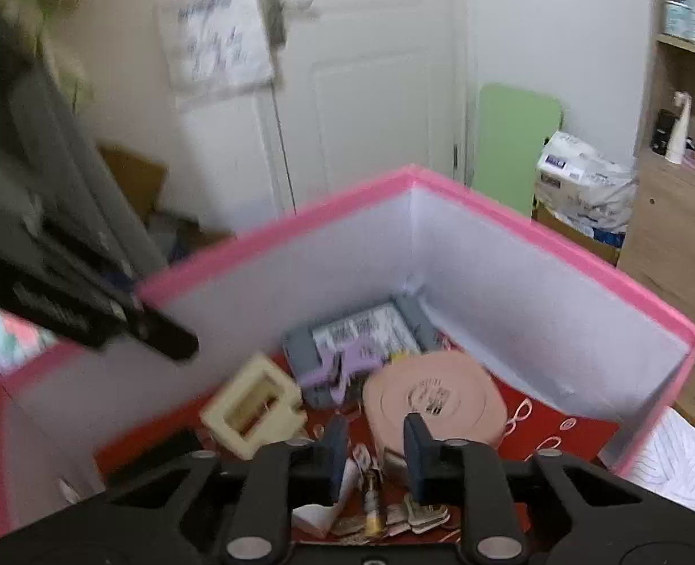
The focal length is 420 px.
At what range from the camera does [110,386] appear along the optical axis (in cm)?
21.2

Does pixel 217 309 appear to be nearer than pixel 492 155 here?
Yes

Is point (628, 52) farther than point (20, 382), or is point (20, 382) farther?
point (628, 52)

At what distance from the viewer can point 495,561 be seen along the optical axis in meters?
0.048

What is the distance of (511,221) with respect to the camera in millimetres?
214

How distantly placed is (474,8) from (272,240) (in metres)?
1.522

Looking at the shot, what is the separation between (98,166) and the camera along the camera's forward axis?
2.351 ft

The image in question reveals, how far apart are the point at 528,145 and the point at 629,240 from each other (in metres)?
0.590

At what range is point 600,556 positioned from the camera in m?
0.044

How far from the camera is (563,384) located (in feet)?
0.706

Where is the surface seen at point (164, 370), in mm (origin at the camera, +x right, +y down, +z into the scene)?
(-111, 50, 234)

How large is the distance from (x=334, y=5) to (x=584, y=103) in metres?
0.844

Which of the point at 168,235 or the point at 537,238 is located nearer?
the point at 537,238

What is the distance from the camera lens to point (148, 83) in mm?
918

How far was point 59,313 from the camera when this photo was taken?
131mm

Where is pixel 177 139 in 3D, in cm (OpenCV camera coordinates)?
(-46.1, -39.8, 104.0)

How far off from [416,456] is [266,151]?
1225 millimetres

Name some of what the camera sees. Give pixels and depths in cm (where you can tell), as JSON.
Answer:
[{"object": "folded white card", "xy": [322, 510]}, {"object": "open pink box", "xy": [550, 254], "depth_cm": 19.7}, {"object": "keys", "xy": [419, 512]}, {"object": "aa battery", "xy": [371, 507], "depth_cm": 18.9}]
